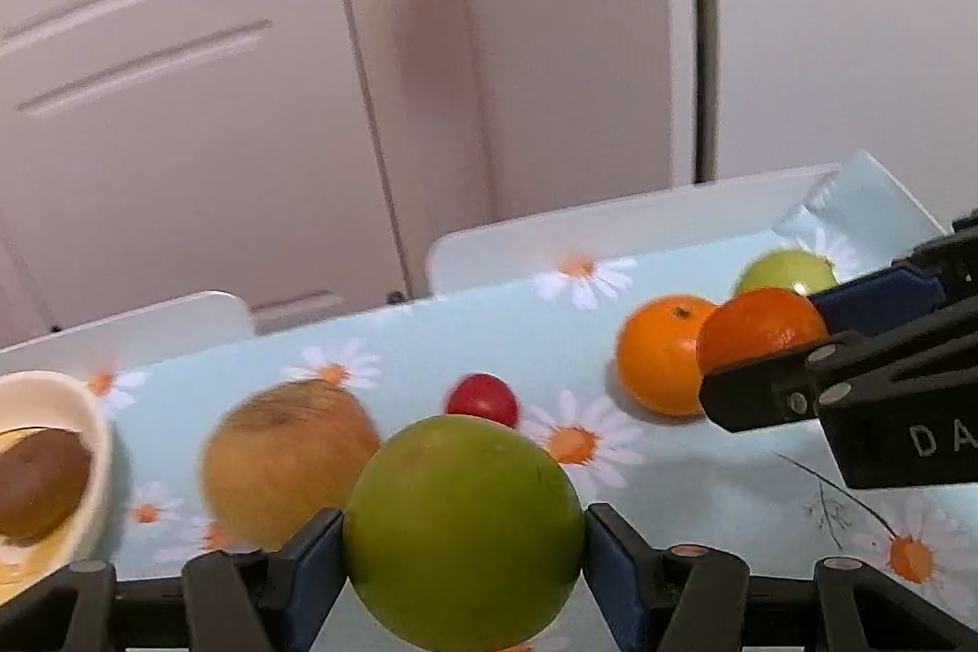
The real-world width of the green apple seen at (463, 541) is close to 4.7 cm.
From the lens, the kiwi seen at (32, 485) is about 27.7 cm away.
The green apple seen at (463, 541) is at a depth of 12.1 cm.
